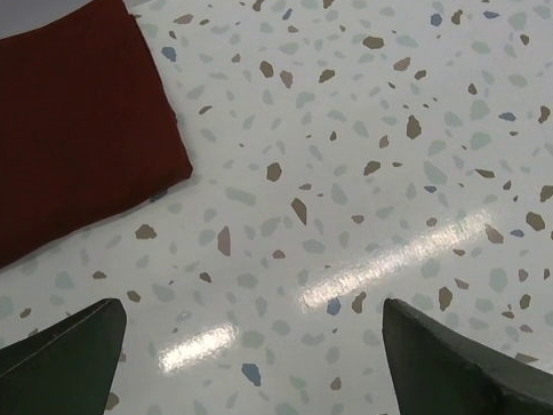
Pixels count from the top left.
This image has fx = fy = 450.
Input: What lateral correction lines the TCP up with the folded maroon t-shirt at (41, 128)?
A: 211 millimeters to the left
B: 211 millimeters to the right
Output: A
